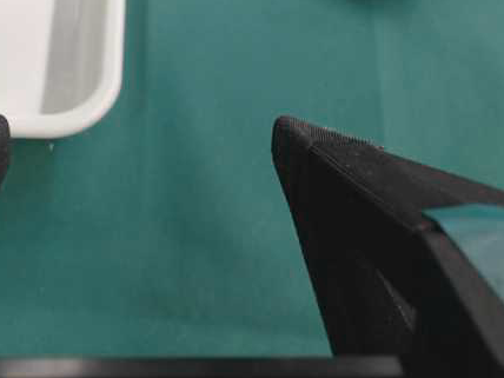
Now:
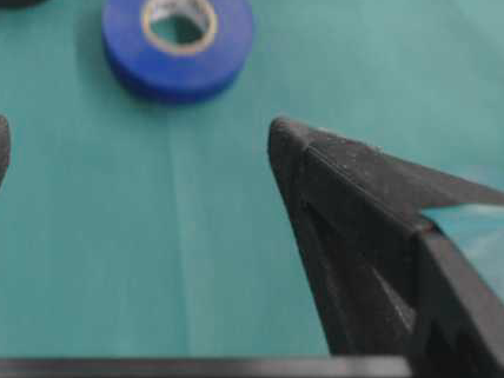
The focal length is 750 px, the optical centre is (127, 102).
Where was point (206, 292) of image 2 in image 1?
[403, 129]
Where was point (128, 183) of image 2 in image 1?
[337, 43]
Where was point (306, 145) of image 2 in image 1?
on the gripper
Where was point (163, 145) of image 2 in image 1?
[367, 19]
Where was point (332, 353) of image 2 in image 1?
on the gripper
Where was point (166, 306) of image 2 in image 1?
[367, 134]
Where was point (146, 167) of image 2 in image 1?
[352, 33]
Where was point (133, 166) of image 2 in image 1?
[341, 31]
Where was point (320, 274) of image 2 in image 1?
on the gripper
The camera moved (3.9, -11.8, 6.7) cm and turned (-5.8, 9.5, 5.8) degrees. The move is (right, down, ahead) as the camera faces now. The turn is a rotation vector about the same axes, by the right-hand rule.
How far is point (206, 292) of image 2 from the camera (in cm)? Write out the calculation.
In image 1: (403, 129)
Lens distortion: small
Corrected for the turn = (403, 129) rotated by (5.8, -9.5, -5.8) degrees = (267, 33)
Disparity in y = 33 − 292 = -259 px
Pixels from centre = 33 − 102 = -69 px
Depth = (focal length × move down − pixels from centre × move ahead) ÷ disparity = (750 × (-11.8) − (-69) × 6.7) ÷ (-259) = (-8850 − (-462.3)) ÷ (-259) = -8387.7 ÷ (-259) = 32.4 cm
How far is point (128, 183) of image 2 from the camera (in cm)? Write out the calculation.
In image 1: (337, 43)
Lens distortion: small
Corrected for the turn = (337, 43) rotated by (5.8, -9.5, -5.8) degrees = (199, -46)
Disparity in y = -46 − 183 = -229 px
Pixels from centre = -46 − 102 = -148 px
Depth = (focal length × move down − pixels from centre × move ahead) ÷ disparity = (750 × (-11.8) − (-148) × 6.7) ÷ (-229) = (-8850 − (-991.6)) ÷ (-229) = -7858.4 ÷ (-229) = 34.3 cm
